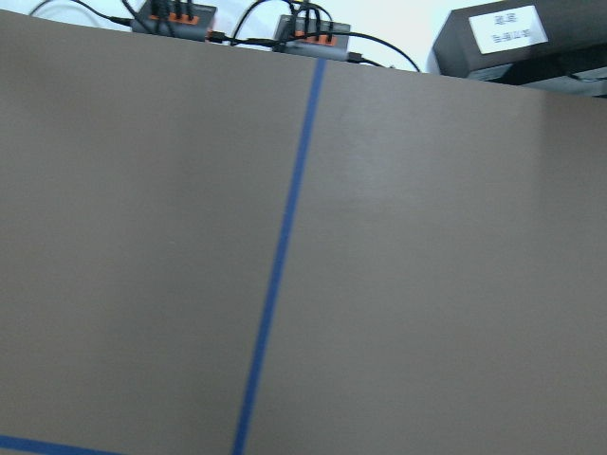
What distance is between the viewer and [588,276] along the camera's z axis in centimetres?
41.5

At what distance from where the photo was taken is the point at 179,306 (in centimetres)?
39.5

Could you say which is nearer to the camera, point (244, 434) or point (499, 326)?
point (244, 434)

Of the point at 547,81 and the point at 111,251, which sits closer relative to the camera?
the point at 111,251

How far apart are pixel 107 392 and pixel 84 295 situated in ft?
0.289

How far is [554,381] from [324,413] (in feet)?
0.689

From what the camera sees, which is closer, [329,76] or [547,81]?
[329,76]

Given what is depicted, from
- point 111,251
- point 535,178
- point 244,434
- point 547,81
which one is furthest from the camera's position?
point 547,81

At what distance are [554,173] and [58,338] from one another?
0.492 metres

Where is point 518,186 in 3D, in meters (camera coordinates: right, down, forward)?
(0.212, -0.039, 0.431)

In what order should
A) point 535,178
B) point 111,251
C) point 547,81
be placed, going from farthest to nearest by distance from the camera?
1. point 547,81
2. point 535,178
3. point 111,251

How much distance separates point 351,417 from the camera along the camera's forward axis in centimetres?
38.1

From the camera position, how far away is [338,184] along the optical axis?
424 mm

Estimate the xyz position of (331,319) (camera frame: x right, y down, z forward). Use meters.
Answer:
(0.025, 0.085, 0.397)

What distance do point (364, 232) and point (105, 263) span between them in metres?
0.241

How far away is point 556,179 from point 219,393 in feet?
1.249

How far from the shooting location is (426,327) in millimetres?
399

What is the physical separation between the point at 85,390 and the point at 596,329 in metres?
0.463

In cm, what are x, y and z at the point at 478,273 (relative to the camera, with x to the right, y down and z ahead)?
(16.4, 4.5, 41.2)

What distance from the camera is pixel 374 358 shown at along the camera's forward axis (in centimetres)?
39.2

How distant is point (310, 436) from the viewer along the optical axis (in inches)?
14.85

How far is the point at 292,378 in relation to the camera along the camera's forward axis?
1.266 ft

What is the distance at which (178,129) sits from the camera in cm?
42.9
